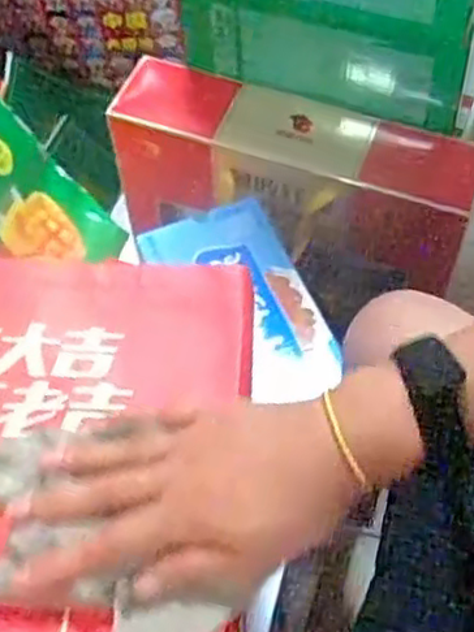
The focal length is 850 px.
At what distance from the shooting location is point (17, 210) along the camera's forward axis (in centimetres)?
103.8

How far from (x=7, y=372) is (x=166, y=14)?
83.0 centimetres

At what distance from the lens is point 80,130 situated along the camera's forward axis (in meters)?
1.221

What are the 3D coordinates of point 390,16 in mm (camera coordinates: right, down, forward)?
(160, -316, 854)

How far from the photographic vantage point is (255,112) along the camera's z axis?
0.957 m

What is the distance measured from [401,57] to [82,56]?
0.529 m

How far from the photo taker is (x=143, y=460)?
46.7cm

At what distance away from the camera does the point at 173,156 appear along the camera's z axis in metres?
0.993

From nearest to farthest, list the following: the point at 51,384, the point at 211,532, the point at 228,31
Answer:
the point at 211,532 → the point at 51,384 → the point at 228,31

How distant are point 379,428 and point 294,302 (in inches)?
16.41

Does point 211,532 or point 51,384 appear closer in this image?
point 211,532

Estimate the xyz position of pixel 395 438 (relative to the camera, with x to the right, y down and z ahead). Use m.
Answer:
(0.077, 0.059, 0.413)

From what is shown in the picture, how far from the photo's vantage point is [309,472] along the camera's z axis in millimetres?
430

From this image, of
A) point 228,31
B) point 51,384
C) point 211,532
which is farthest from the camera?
point 228,31

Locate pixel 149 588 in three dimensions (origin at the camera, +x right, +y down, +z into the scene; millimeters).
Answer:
(-42, 133, 439)

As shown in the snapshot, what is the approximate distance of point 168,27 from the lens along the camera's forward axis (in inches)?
48.01

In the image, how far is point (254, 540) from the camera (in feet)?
1.416

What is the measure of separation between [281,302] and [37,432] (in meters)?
0.375

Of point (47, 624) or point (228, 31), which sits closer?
point (47, 624)

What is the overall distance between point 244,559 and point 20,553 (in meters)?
0.114

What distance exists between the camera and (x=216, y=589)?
0.436 meters
